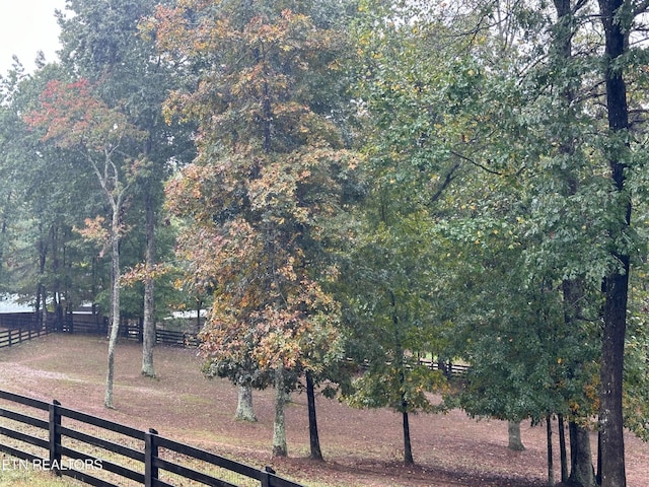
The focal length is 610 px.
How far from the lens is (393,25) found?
19844mm

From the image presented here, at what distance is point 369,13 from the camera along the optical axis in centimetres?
1900

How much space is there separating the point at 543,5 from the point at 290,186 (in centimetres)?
677

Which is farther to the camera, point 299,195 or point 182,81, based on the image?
point 182,81

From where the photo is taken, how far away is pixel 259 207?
47.7ft

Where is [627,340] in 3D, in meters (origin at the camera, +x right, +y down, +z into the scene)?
(7.27, 2.33, 14.72)

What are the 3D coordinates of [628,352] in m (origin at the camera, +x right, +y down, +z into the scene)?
(7.26, 2.61, 14.66)

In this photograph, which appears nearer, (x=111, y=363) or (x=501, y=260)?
(x=501, y=260)

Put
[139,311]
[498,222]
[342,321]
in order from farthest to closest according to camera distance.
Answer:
[139,311]
[342,321]
[498,222]

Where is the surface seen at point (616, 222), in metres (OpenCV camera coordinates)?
(5.20, -0.37, 10.92)

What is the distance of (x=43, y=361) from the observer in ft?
111

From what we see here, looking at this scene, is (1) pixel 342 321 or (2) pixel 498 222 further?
(1) pixel 342 321

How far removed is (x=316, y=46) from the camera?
17.0 m

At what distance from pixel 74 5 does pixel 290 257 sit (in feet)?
71.9

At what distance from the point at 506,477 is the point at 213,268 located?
435 inches

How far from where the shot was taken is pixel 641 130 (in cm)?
1389

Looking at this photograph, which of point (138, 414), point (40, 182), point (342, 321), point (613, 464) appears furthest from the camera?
point (40, 182)

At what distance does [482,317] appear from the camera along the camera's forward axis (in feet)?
51.8

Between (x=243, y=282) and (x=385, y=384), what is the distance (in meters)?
4.96

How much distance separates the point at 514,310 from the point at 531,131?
4.63 m

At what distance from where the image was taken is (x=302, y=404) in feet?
99.1

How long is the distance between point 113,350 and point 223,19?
14.7m

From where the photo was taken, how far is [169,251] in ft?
136
